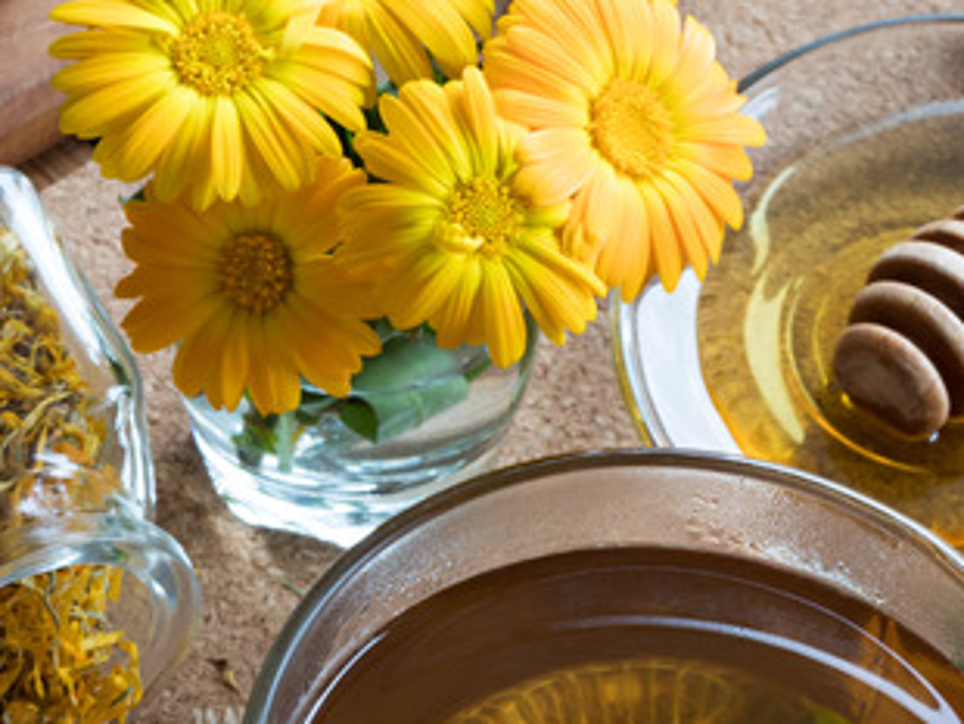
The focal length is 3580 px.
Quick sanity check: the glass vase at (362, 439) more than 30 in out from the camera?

No

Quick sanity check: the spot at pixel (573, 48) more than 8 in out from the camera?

Yes

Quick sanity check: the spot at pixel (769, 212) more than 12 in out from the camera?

Yes

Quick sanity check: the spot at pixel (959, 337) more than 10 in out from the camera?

Yes

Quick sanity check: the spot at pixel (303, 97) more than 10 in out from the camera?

Yes

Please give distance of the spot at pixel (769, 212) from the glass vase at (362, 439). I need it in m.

Somewhere around 0.091 m.

